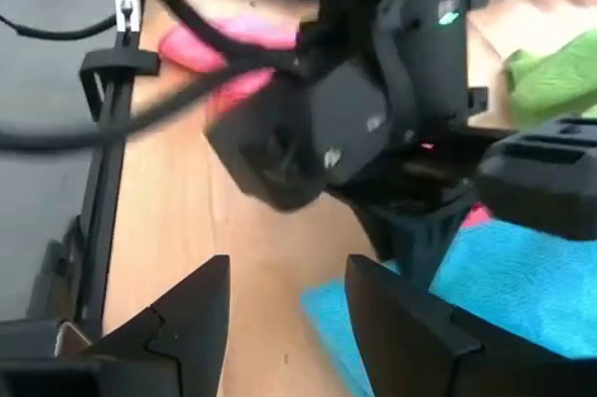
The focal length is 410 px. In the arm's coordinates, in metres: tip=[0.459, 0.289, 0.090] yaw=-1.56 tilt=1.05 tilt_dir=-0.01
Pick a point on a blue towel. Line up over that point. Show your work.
Blue towel: at (563, 291)
Where the gripper would land: (271, 384)
Error right in the image ≈ 0.158 m
Error up in the image ≈ 0.046 m
Image right, in the arm's axes = (cos(yaw), sin(yaw)) = (cos(-1.56), sin(-1.56)) = (0.011, -1.000)
Image up, in the arm's axes = (-sin(yaw), cos(yaw)) = (1.000, 0.011)
Move = error right * image right + error up * image up = 0.158 * (0.011, -1.000) + 0.046 * (1.000, 0.011) = (0.048, -0.157) m
New position = tip + move = (0.459, 0.289) + (0.048, -0.157) = (0.507, 0.132) m
Distance to move = sqrt(0.048^2 + (-0.157)^2) = 0.164 m
Lined up before moving (within 0.02 m)? 0.164 >= 0.02, so no
